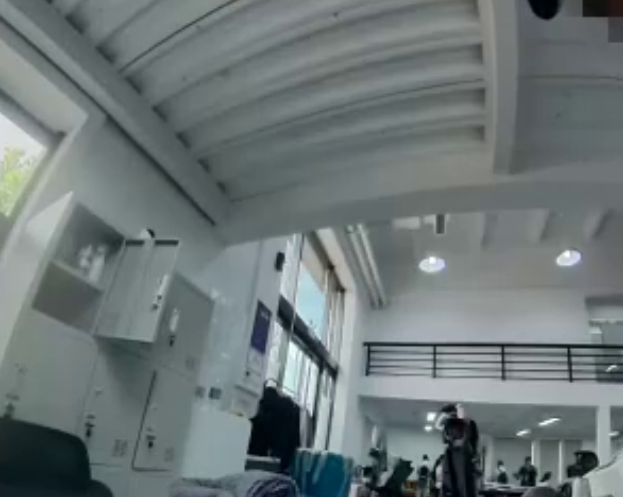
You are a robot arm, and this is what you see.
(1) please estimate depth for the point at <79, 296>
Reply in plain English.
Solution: The distance from the camera to the point at <79, 296> is 1.06 m.
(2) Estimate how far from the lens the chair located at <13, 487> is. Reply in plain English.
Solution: The z-distance from the camera to the chair located at <13, 487> is 0.46 m.
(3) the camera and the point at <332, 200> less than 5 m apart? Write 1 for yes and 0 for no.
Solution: 1
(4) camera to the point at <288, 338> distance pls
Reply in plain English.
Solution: The distance between the lens and the point at <288, 338> is 4.11 m.
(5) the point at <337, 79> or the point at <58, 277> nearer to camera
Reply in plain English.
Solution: Checking the point at <337, 79> against the point at <58, 277>, the one with less depth is the point at <58, 277>.
